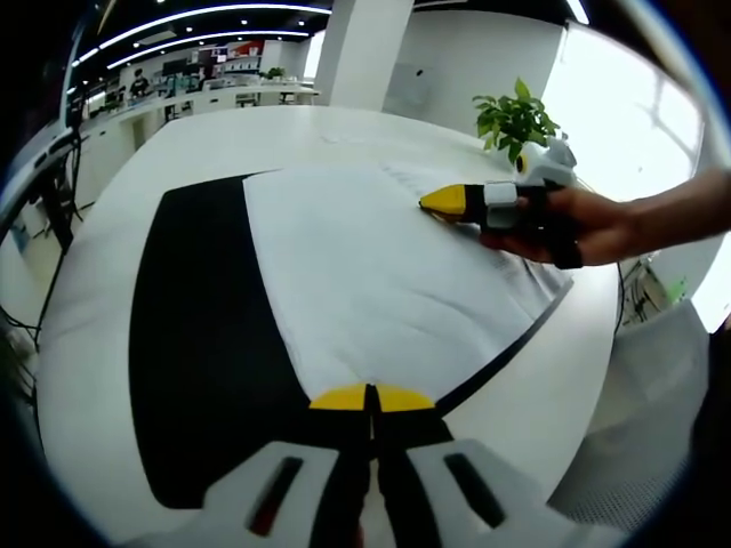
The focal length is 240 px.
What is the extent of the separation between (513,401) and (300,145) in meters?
0.463

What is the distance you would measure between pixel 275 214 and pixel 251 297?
100 mm

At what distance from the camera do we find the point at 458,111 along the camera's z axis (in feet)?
7.377

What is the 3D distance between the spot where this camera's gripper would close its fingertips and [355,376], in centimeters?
1.4

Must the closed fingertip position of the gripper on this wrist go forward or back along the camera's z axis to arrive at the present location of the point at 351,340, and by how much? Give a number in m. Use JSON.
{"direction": "forward", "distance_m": 0.025}

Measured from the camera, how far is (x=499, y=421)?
11.9 cm

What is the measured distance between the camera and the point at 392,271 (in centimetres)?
18.8

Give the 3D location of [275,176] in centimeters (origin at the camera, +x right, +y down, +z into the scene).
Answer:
(-11.7, -12.4, 27.1)

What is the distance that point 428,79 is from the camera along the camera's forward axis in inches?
90.99

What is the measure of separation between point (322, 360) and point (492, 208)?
0.191 metres

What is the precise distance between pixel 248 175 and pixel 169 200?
0.110 metres

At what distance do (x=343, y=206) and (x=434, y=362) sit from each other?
175mm

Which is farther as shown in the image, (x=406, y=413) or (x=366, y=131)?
(x=366, y=131)

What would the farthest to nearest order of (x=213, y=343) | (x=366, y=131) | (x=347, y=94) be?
(x=347, y=94) > (x=366, y=131) > (x=213, y=343)

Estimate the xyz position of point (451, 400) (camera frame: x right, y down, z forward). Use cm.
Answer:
(5.1, 7.7, 12.7)

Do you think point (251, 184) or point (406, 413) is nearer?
point (406, 413)

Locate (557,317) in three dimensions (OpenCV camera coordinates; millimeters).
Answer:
(213, 49, 205)

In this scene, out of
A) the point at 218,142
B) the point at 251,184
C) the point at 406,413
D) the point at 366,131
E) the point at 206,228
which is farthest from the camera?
the point at 366,131

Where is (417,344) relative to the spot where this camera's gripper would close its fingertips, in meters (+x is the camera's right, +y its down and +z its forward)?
(0.028, -0.014, 0.031)

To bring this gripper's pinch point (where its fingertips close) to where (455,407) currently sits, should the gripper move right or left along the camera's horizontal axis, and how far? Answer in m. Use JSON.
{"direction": "right", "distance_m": 0.050}

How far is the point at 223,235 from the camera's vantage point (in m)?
0.181

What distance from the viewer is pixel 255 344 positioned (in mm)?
126

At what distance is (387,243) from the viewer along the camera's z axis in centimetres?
21.1

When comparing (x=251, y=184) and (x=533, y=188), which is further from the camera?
(x=251, y=184)

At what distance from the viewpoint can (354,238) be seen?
0.208 meters

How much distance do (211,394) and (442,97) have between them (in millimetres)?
3332

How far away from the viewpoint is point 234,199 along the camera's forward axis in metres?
0.223
